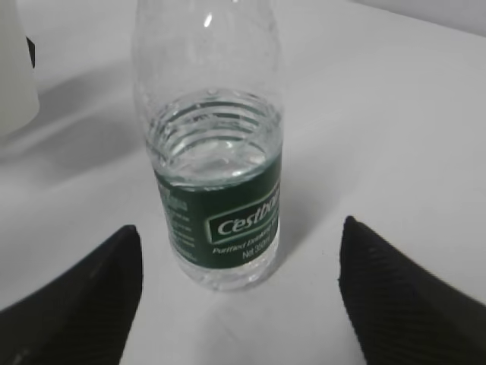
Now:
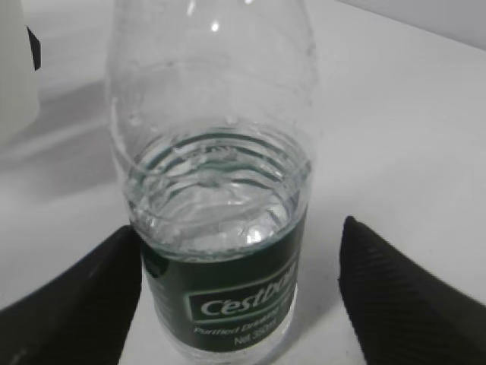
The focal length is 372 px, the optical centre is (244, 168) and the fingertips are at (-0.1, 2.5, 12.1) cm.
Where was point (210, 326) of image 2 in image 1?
[225, 245]
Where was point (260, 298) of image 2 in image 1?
[258, 216]
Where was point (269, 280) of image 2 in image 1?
[263, 201]
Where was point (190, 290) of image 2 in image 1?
[209, 215]
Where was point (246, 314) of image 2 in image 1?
[250, 230]
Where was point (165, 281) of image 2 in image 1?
[190, 212]
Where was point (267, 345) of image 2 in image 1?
[265, 259]
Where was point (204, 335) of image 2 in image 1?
[220, 255]
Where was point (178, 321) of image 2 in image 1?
[200, 246]
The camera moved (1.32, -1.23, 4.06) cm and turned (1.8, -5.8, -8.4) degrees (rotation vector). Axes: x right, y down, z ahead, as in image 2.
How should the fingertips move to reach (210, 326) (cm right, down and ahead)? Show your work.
Same point in image 1: (225, 245)
Lens distortion: small
Without the rotation = (225, 245) rotated by (-1.8, 5.8, 8.4) degrees = (251, 256)
Parallax in y = 256 - 326 = -70 px
Pixels from centre = 256 - 168 = 88 px
Depth = (focal length × move down - pixels from centre × move ahead) / parallax = (372 × (-1.23) - 88 × 4.06) / (-70) = (-457.56 - 357.28) / (-70) = -814.84 / (-70) = 11.6 cm
Right of the camera = (x - centre x) × depth / focal length = (210 - 244) × 11.6 / 372 = -1.1 cm
Down from the camera = (y - centre y) × depth / focal length = (326 - 168) × 11.6 / 372 = 4.9 cm
Offset = (right, down, depth) - fingertips = (-1.1, 4.9, 11.6) - (-0.1, 2.5, 12.1) = (-1.0, 2.4, -0.5) cm
Between the fingers? no
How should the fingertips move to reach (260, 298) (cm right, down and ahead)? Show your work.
Same point in image 1: (258, 216)
Lens distortion: small
Without the rotation = (258, 216) rotated by (-1.8, 5.8, 8.4) degrees = (288, 233)
Parallax in y = 233 - 298 = -65 px
Pixels from centre = 233 - 168 = 65 px
Depth = (focal length × move down - pixels from centre × move ahead) / parallax = (372 × (-1.23) - 65 × 4.06) / (-65) = (-457.56 - 263.9) / (-65) = -721.46 / (-65) = 11.1 cm
Right of the camera = (x - centre x) × depth / focal length = (260 - 244) × 11.1 / 372 = 0.5 cm
Down from the camera = (y - centre y) × depth / focal length = (298 - 168) × 11.1 / 372 = 3.9 cm
Offset = (right, down, depth) - fingertips = (0.5, 3.9, 11.1) - (-0.1, 2.5, 12.1) = (0.6, 1.4, -1.0) cm
Between the fingers? yes
